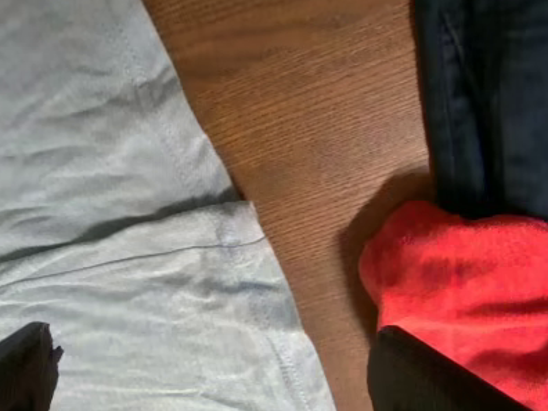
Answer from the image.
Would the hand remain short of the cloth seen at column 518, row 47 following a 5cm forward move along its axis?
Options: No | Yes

Yes

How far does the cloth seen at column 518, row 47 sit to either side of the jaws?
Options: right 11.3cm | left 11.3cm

right 11.3cm

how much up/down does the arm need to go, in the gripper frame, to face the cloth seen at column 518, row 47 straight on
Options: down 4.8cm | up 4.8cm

up 4.8cm

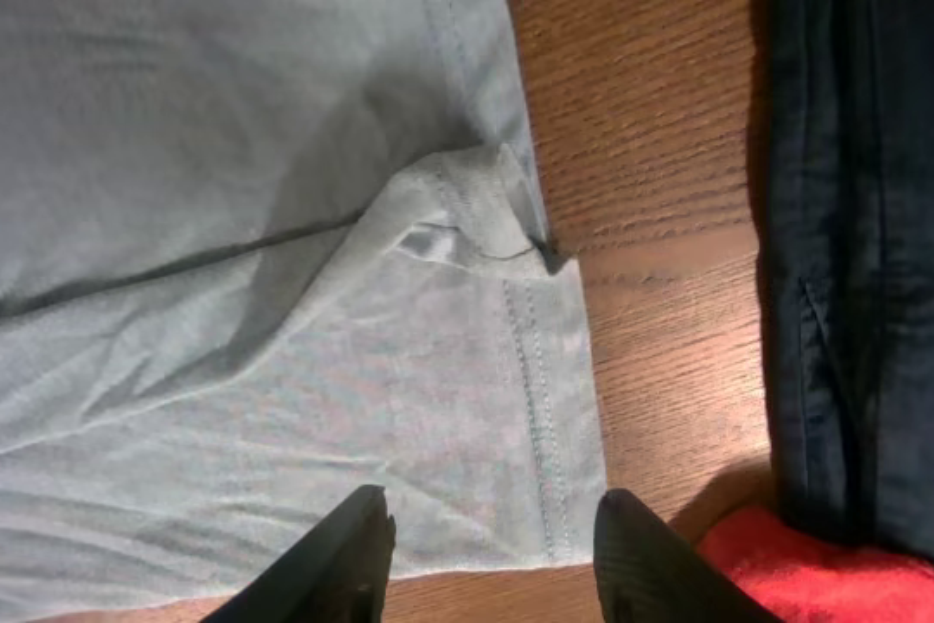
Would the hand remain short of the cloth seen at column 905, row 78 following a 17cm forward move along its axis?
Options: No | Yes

No

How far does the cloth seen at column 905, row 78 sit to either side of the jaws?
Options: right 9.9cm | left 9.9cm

right 9.9cm

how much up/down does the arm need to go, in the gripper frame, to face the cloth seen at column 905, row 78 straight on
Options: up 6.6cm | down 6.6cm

up 6.6cm

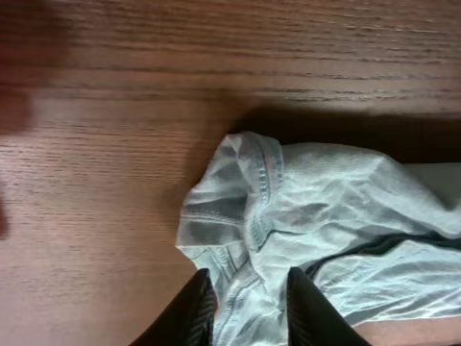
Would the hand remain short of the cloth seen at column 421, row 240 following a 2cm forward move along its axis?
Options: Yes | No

Yes

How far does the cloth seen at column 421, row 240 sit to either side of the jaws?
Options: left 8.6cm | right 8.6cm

right 8.6cm

